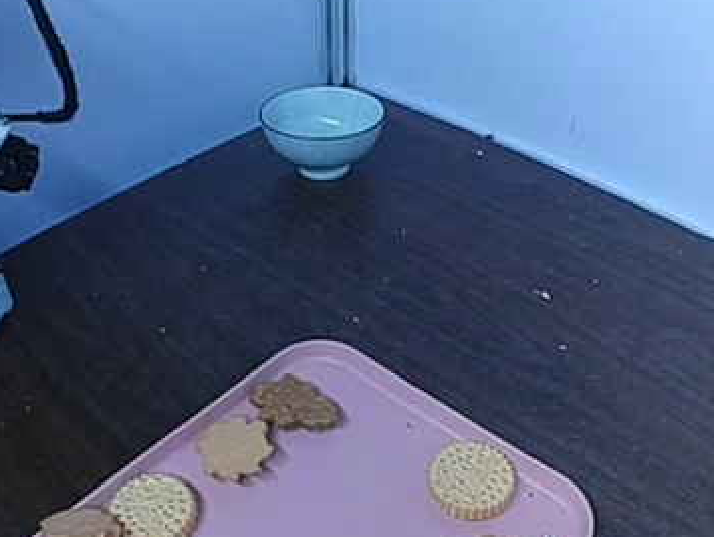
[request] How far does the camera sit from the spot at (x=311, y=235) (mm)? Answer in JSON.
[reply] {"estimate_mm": 555}
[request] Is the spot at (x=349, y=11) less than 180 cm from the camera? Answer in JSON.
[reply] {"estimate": true}
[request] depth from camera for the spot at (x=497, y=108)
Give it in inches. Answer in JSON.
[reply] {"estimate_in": 27.5}
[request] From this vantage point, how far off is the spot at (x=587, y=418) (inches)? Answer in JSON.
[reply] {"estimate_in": 15.8}
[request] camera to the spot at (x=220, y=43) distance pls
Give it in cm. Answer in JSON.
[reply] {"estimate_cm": 68.7}
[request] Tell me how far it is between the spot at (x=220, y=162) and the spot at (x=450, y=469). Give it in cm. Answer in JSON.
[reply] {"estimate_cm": 40.3}
